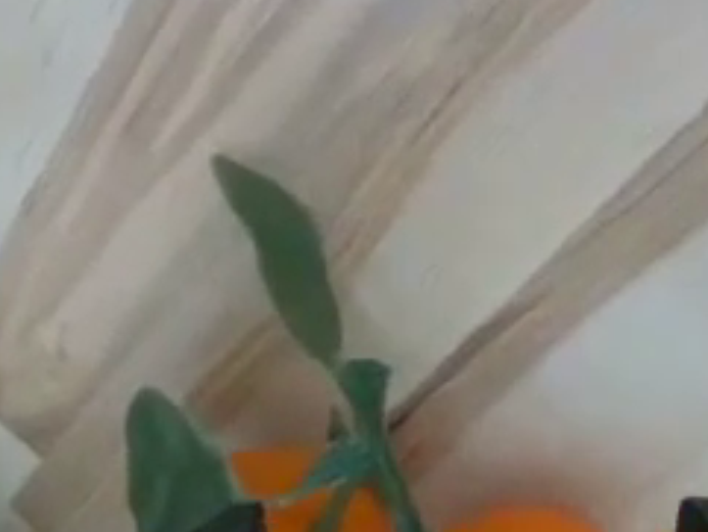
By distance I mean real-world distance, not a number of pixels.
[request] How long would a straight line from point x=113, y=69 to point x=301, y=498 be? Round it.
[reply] ~8 cm
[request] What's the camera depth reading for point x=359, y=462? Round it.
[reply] ~16 cm
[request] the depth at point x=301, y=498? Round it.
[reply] ~15 cm
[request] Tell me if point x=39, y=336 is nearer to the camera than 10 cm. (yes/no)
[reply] no
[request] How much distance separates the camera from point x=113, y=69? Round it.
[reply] ~17 cm
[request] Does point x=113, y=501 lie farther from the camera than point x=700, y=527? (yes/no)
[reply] yes
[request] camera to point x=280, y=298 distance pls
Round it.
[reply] ~18 cm
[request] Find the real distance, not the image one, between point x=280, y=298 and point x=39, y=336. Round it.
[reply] ~5 cm
